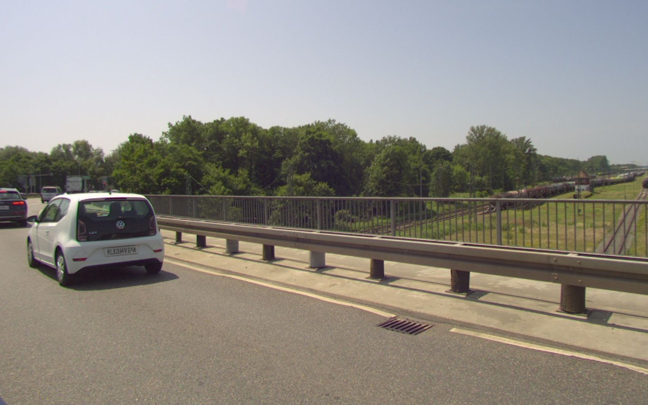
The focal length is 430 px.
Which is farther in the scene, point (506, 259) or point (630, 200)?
point (506, 259)

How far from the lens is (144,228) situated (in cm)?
614

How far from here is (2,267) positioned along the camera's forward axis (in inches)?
343

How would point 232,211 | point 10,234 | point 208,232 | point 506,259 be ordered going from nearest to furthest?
point 208,232, point 232,211, point 10,234, point 506,259

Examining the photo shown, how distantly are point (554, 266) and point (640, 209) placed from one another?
4259 centimetres

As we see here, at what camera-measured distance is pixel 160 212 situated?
7336 millimetres

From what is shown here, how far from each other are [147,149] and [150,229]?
2995 inches

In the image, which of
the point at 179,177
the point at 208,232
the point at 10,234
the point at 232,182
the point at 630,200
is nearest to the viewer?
the point at 630,200

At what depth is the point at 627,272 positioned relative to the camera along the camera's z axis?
136ft

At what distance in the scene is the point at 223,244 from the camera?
34.7ft

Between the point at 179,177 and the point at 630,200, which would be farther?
the point at 179,177

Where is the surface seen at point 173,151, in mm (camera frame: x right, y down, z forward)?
(-27767, -9175, 77969)

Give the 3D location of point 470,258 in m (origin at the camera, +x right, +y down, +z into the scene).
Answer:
(16.85, 6.29, 49.49)

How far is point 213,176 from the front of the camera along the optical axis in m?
77.6

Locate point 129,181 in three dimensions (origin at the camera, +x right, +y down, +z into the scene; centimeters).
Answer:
(-3115, -336, 6786)

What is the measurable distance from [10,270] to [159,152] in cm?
7428

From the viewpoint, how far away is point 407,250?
55.4 m

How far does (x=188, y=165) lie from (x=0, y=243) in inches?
2616

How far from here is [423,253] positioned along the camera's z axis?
54.1 meters

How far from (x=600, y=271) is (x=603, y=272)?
1.03 feet

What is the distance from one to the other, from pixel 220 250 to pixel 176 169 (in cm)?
6813

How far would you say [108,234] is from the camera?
5.94 metres
